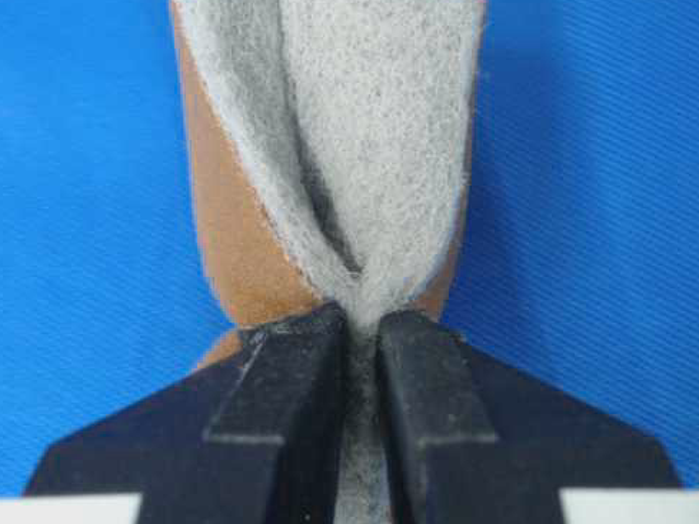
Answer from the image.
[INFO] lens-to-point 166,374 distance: 19 cm
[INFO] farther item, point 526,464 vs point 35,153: point 35,153
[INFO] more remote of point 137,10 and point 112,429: point 137,10
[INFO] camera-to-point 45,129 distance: 19 cm
